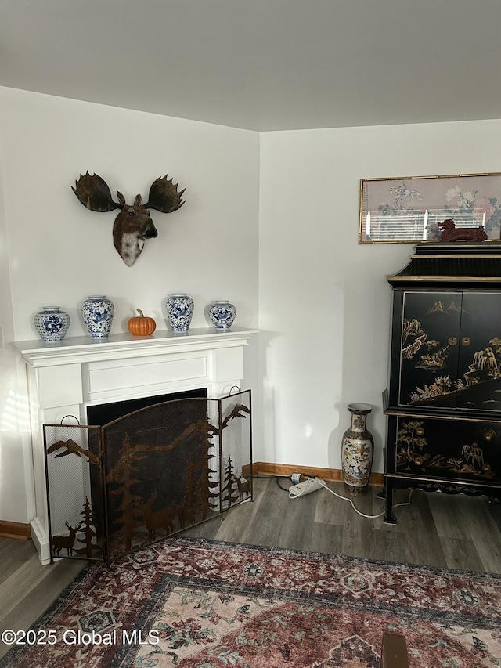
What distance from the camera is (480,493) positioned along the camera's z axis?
108 inches

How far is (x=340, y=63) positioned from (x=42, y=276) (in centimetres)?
186

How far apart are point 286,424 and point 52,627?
76.7 inches

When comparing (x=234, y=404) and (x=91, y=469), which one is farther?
(x=234, y=404)

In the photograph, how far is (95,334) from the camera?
2.60 meters

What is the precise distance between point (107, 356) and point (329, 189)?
1.85 metres

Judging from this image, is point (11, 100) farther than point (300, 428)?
No

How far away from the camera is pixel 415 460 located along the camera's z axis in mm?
2807

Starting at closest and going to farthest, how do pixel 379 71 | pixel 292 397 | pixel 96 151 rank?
pixel 379 71
pixel 96 151
pixel 292 397

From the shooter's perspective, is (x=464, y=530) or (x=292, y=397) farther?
(x=292, y=397)

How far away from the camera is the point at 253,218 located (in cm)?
336

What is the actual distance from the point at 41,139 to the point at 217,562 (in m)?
2.41

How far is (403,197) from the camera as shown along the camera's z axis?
10.3 feet

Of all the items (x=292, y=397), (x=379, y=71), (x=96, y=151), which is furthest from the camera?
(x=292, y=397)

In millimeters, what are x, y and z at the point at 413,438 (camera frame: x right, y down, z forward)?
(947, 609, 2789)

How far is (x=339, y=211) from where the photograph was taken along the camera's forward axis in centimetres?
326

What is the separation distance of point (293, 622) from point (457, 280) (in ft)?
6.15

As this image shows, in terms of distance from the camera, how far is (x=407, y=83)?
2.43 metres

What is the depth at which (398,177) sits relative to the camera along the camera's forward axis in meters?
3.14

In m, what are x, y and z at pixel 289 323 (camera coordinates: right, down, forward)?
(0.28, -0.07, 3.44)

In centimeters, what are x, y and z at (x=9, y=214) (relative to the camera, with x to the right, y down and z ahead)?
(-127, -63, 253)

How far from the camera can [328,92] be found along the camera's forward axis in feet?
8.44

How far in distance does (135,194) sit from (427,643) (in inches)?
106
